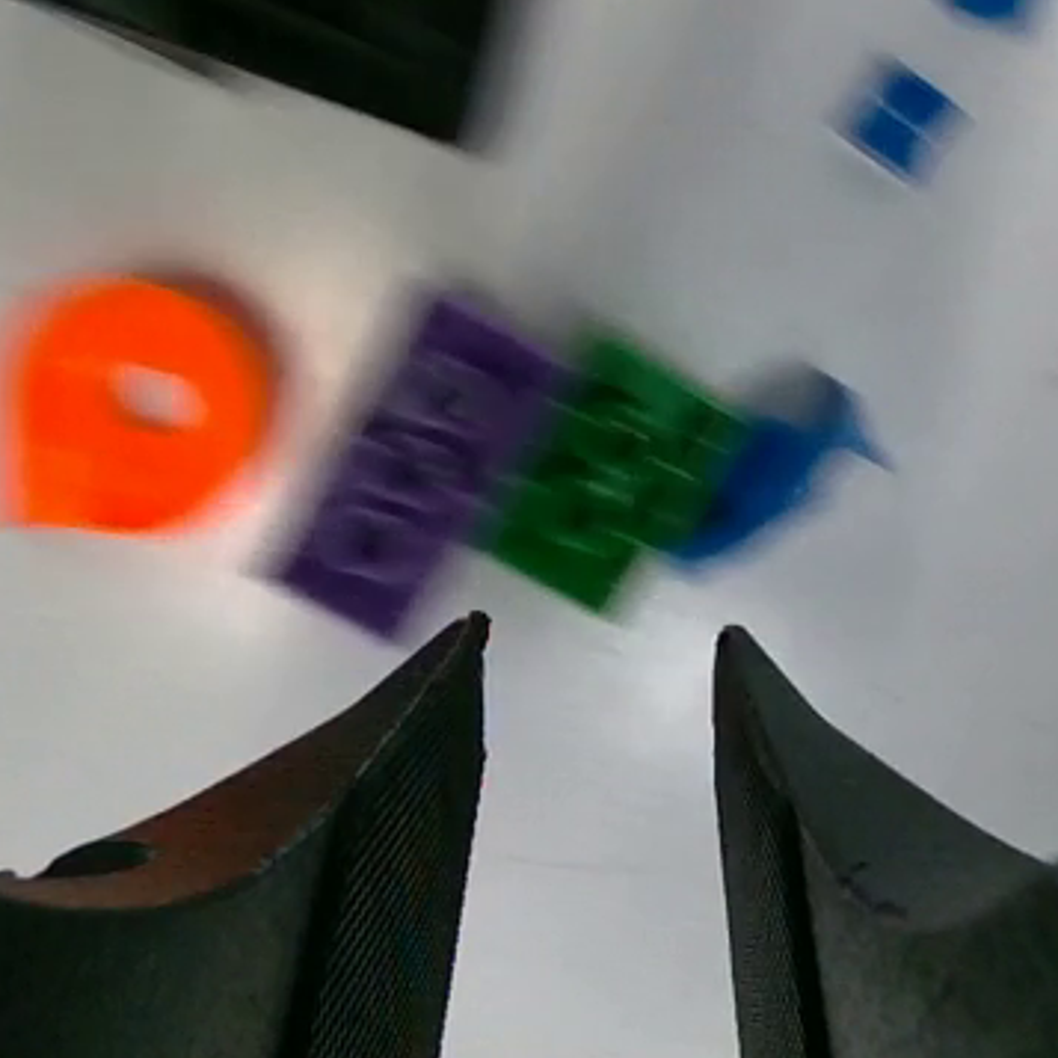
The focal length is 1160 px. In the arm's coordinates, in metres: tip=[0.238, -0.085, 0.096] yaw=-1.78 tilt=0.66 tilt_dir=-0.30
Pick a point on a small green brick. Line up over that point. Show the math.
Small green brick: pixel (617, 487)
Spot straight below the gripper: (585, 523)
Offset right in the image ≈ 0.007 m
Offset up in the image ≈ 0.007 m
Image right, in the arm's axes = (cos(yaw), sin(yaw)) = (cos(-1.78), sin(-1.78)) = (-0.208, -0.978)
Image up, in the arm's axes = (-sin(yaw), cos(yaw)) = (0.978, -0.208)
Move = offset right × image right + offset up × image up = 0.007 × (-0.208, -0.978) + 0.007 × (0.978, -0.208) = (0.005, -0.008) m
Goal = tip + move = (0.238, -0.085) + (0.005, -0.008) = (0.243, -0.093) m
Distance to move = √(0.005² + (-0.008)²) = 0.009 m
Lined up to begin with (within 0.02 m)? 0.009 < 0.02, so yes
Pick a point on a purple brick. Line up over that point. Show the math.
Purple brick: pixel (472, 392)
Spot straight below the gripper: (585, 523)
Offset right in the image ≈ -0.020 m
Offset up in the image ≈ 0.024 m
Image right, in the arm's axes = (cos(yaw), sin(yaw)) = (cos(-1.78), sin(-1.78)) = (-0.208, -0.978)
Image up, in the arm's axes = (-sin(yaw), cos(yaw)) = (0.978, -0.208)
Move = offset right × image right + offset up × image up = -0.020 × (-0.208, -0.978) + 0.024 × (0.978, -0.208) = (0.028, 0.015) m
Goal = tip + move = (0.238, -0.085) + (0.028, 0.015) = (0.266, -0.070) m
Distance to move = √(0.028² + 0.015²) = 0.032 m
Lined up to begin with (within 0.02 m)? 0.032 ≥ 0.02, so no
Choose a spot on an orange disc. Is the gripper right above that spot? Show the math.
Orange disc: pixel (143, 386)
Spot straight below the gripper: (585, 523)
Offset right in the image ≈ -0.081 m
Offset up in the image ≈ 0.025 m
Image right, in the arm's axes = (cos(yaw), sin(yaw)) = (cos(-1.78), sin(-1.78)) = (-0.208, -0.978)
Image up, in the arm's axes = (-sin(yaw), cos(yaw)) = (0.978, -0.208)
Move = offset right × image right + offset up × image up = -0.081 × (-0.208, -0.978) + 0.025 × (0.978, -0.208) = (0.041, 0.074) m
Goal = tip + move = (0.238, -0.085) + (0.041, 0.074) = (0.279, -0.011) m
Distance to move = √(0.041² + 0.074²) = 0.085 m
Lined up (within 0.02 m)? 0.085 ≥ 0.02, so no
